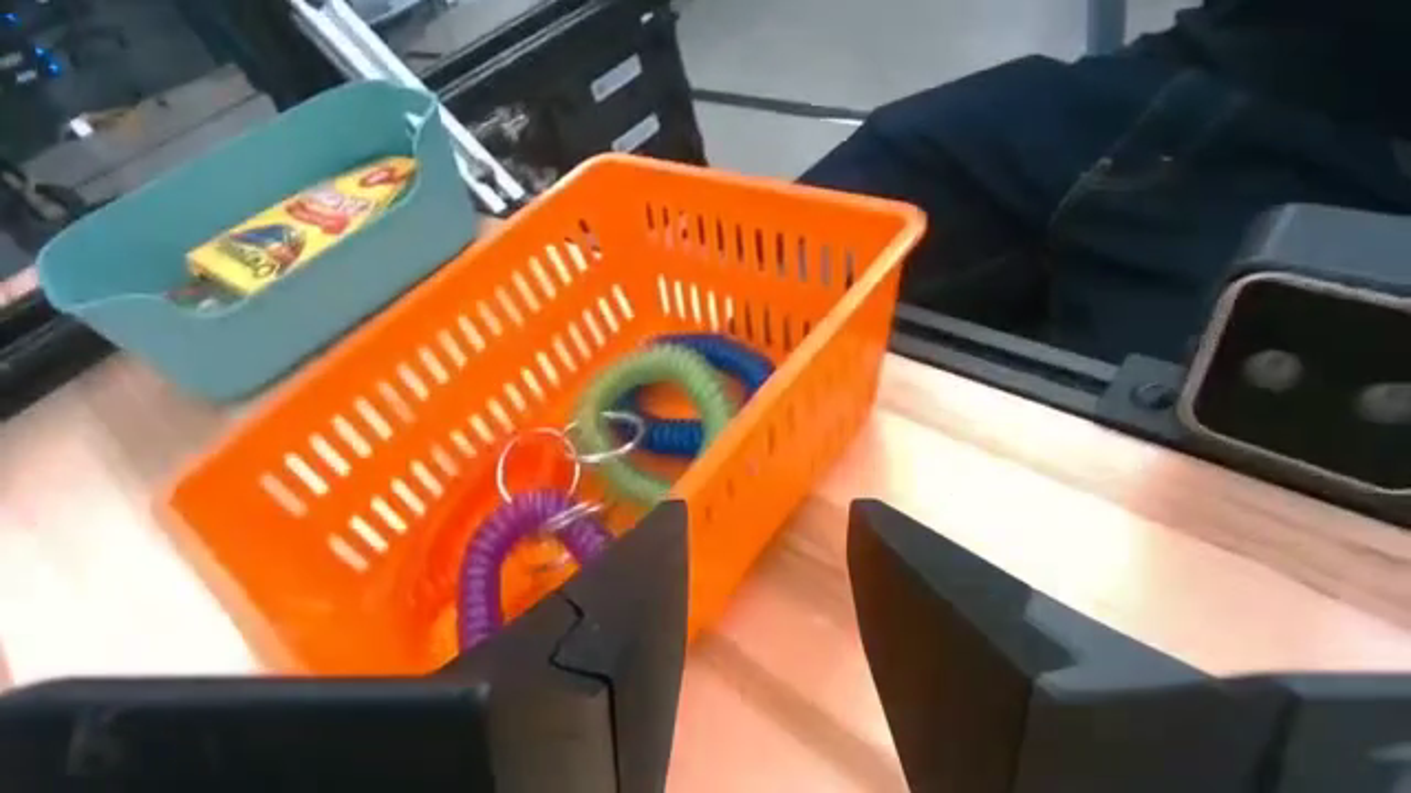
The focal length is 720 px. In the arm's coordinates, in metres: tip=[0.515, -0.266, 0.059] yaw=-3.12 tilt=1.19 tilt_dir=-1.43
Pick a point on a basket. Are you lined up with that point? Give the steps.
Basket: pixel (658, 245)
Going straight down, the gripper lands at: (842, 703)
Gap right in the image ≈ -0.034 m
Gap up in the image ≈ 0.134 m
Image right, in the arm's axes = (cos(yaw), sin(yaw)) = (cos(-3.12), sin(-3.12)) = (-1.000, -0.022)
Image up, in the arm's axes = (-sin(yaw), cos(yaw)) = (0.022, -1.000)
Move = gap right × image right + gap up × image up = -0.034 × (-1.000, -0.022) + 0.134 × (0.022, -1.000) = (0.037, -0.133) m
New position = tip + move = (0.515, -0.266) + (0.037, -0.133) = (0.552, -0.399) m
Distance to move = √(0.037² + (-0.133)²) = 0.138 m
Lined up (within 0.02 m)? 0.138 ≥ 0.02, so no
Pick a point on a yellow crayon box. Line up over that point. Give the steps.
Yellow crayon box: pixel (300, 227)
Going straight down, the gripper lands at: (842, 703)
Gap right in the image ≈ -0.193 m
Gap up in the image ≈ 0.203 m
Image right, in the arm's axes = (cos(yaw), sin(yaw)) = (cos(-3.12), sin(-3.12)) = (-1.000, -0.022)
Image up, in the arm's axes = (-sin(yaw), cos(yaw)) = (0.022, -1.000)
Move = gap right × image right + gap up × image up = -0.193 × (-1.000, -0.022) + 0.203 × (0.022, -1.000) = (0.197, -0.199) m
New position = tip + move = (0.515, -0.266) + (0.197, -0.199) = (0.712, -0.465) m
Distance to move = √(0.197² + (-0.199)²) = 0.280 m
Lined up before moving (within 0.02 m)? 0.280 ≥ 0.02, so no
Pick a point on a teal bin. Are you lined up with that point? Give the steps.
Teal bin: pixel (223, 349)
Going straight down, the gripper lands at: (842, 703)
Gap right in the image ≈ -0.205 m
Gap up in the image ≈ 0.139 m
Image right, in the arm's axes = (cos(yaw), sin(yaw)) = (cos(-3.12), sin(-3.12)) = (-1.000, -0.022)
Image up, in the arm's axes = (-sin(yaw), cos(yaw)) = (0.022, -1.000)
Move = gap right × image right + gap up × image up = -0.205 × (-1.000, -0.022) + 0.139 × (0.022, -1.000) = (0.208, -0.134) m
New position = tip + move = (0.515, -0.266) + (0.208, -0.134) = (0.723, -0.400) m
Distance to move = √(0.208² + (-0.134)²) = 0.247 m
Lined up (within 0.02 m)? 0.247 ≥ 0.02, so no
